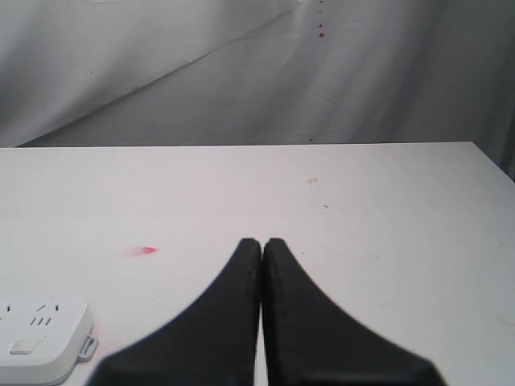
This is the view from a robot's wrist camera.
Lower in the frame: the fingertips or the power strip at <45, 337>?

The power strip at <45, 337>.

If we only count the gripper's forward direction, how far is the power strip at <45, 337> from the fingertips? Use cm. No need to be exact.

15 cm.

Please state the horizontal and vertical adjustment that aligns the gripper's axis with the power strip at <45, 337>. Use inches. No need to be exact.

Left: 6 in / down: 6 in.

